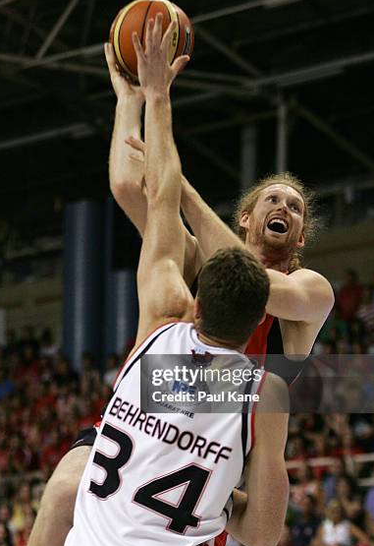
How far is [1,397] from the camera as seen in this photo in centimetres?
1846

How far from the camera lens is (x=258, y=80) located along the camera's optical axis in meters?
16.1

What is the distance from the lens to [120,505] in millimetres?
3082

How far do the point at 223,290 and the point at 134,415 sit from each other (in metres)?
0.47

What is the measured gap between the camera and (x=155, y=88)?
3.72m

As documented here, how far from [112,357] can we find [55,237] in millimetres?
7465

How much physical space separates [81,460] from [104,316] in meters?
14.7

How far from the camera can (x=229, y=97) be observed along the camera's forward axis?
17.6 m

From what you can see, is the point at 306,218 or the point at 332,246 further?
the point at 332,246

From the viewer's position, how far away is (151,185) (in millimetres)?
3567

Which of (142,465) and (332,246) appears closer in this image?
(142,465)

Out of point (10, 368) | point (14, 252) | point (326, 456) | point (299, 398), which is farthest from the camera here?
point (14, 252)

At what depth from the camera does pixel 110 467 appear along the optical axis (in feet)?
10.3

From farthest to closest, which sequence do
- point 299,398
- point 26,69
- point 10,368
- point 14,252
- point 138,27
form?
point 14,252, point 10,368, point 26,69, point 299,398, point 138,27

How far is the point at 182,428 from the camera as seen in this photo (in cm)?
307

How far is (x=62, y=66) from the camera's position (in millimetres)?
15824

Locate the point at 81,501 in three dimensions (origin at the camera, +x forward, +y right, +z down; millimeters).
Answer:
(3195, -315, 683)

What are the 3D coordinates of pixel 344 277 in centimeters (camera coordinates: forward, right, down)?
(1803, 265, 8)

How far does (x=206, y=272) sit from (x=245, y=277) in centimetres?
12

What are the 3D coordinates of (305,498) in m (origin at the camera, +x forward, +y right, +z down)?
(10.39, 1.16, 2.19)

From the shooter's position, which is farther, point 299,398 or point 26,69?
point 26,69

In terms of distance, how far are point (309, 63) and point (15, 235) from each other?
1011cm

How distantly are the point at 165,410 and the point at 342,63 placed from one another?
1299 centimetres
